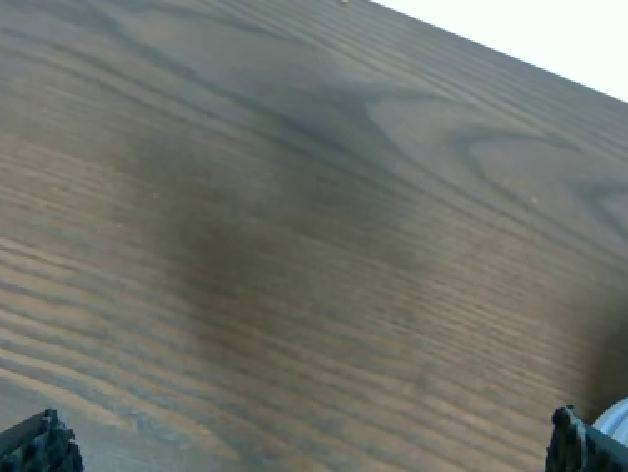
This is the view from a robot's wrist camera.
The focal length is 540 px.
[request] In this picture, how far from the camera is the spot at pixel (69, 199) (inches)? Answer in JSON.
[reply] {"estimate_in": 12.7}
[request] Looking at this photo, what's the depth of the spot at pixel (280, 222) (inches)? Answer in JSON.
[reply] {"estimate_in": 13.7}
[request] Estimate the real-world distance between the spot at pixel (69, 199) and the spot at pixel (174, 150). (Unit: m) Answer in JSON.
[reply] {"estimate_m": 0.070}
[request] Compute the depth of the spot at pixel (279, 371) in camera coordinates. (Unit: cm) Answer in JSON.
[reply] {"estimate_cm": 31.3}
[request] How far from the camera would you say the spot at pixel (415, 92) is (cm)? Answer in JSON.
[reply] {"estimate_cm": 41.1}
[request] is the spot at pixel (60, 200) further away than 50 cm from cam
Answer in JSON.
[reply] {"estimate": false}
